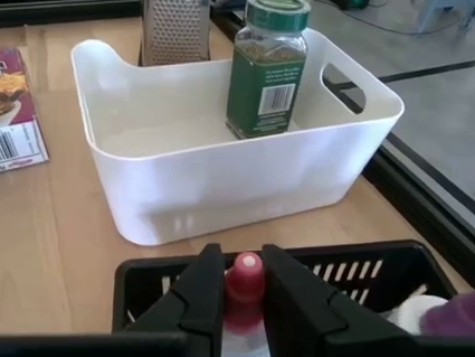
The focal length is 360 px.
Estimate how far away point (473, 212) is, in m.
1.498
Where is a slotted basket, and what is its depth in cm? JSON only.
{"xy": [379, 274], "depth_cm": 19.2}
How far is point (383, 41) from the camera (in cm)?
266.0
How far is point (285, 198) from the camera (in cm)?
24.4
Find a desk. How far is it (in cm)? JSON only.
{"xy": [55, 269], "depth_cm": 22.2}
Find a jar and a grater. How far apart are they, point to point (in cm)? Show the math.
Jar: at (269, 67), depth ≈ 25.8 cm
Grater: at (178, 27), depth ≈ 34.2 cm
Difference across the image ≈ 10.0 cm
Depth difference = 34.2 − 25.8 = 8.4 cm
Total distance = √(difference across the image² + depth difference²) = √(10.0² + 8.4²) = 13.1 cm
